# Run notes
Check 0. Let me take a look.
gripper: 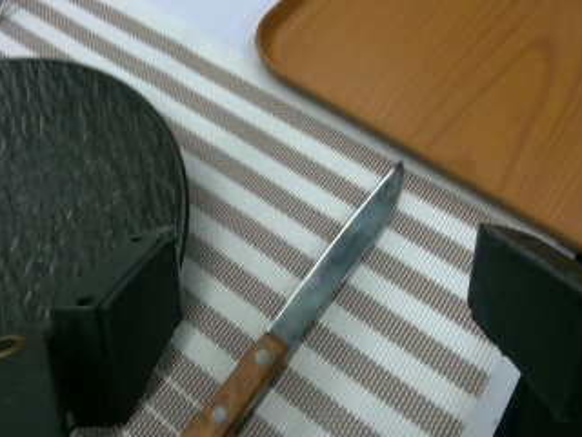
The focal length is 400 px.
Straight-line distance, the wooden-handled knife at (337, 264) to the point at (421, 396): 7 cm.
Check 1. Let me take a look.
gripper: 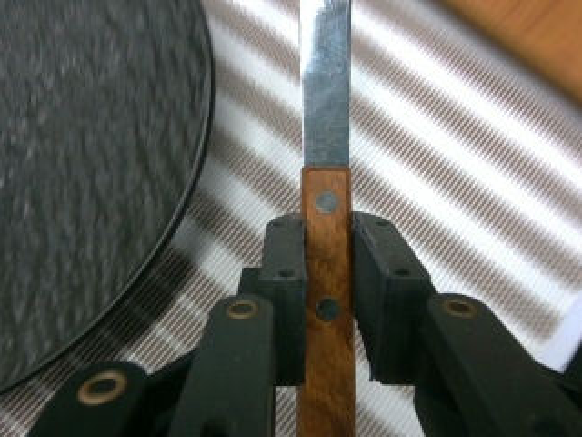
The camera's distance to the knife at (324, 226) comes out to 9 cm.
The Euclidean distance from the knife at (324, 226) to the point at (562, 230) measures 11 cm.
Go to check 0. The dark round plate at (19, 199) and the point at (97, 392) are 18 cm apart.
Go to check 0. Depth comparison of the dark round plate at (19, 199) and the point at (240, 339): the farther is the dark round plate at (19, 199).
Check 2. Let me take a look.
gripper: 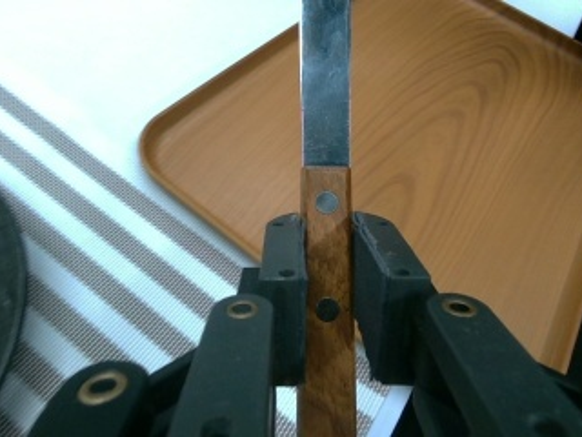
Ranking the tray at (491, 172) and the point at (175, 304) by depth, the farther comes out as the tray at (491, 172).
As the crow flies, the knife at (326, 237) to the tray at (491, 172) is 24 cm.
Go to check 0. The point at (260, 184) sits 21 cm from the camera.
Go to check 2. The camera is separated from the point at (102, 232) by 22 cm.
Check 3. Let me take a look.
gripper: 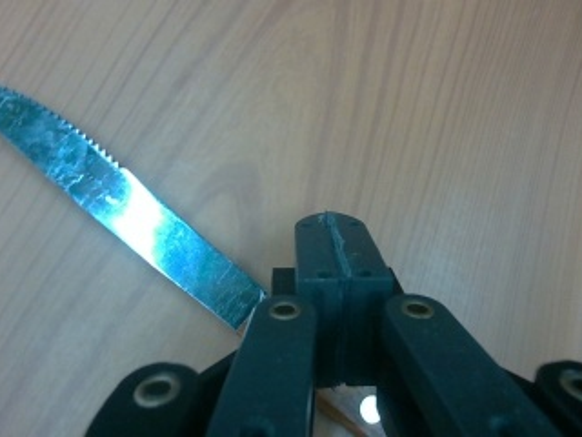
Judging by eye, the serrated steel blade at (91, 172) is 11 cm from the camera.
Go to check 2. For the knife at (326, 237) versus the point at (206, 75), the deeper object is the point at (206, 75).
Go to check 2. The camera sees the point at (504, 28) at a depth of 39 cm.
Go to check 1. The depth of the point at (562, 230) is 15 cm.
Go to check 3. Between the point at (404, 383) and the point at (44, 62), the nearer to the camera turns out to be the point at (404, 383).
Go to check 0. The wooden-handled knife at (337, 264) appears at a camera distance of 19 cm.
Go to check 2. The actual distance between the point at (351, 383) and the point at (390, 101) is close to 26 cm.
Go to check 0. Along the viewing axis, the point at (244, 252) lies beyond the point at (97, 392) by 13 cm.
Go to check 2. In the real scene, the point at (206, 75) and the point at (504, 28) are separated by 30 cm, point to point.
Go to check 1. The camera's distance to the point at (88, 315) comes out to 13 cm.
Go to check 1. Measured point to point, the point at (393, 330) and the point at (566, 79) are 15 cm apart.
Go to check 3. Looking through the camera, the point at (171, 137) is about 13 cm away.
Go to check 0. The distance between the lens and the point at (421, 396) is 17 cm.
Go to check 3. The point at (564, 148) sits 14 cm from the camera.
